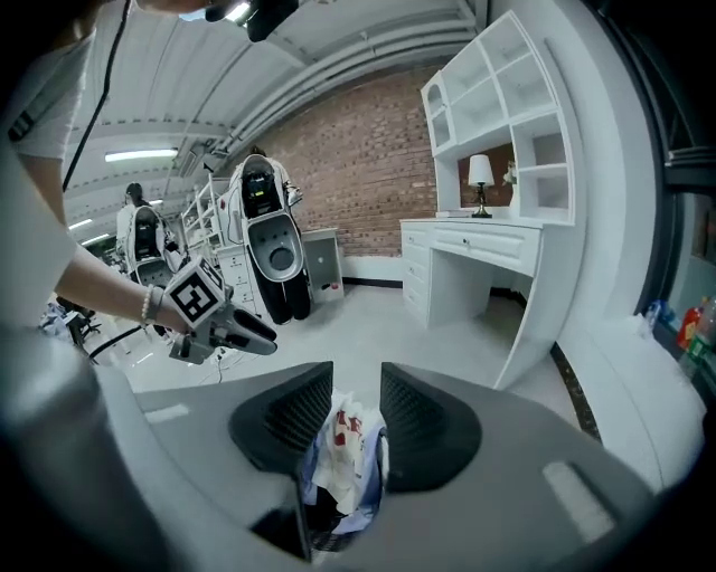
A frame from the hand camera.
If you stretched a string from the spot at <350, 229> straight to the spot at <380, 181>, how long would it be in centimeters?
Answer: 64 centimetres
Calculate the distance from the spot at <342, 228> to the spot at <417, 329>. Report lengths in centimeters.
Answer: 141 centimetres
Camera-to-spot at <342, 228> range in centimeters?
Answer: 200 centimetres
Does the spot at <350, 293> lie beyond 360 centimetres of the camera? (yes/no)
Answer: no
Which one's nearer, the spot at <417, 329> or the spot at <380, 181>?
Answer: the spot at <417, 329>
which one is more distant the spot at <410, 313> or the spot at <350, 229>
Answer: the spot at <350, 229>
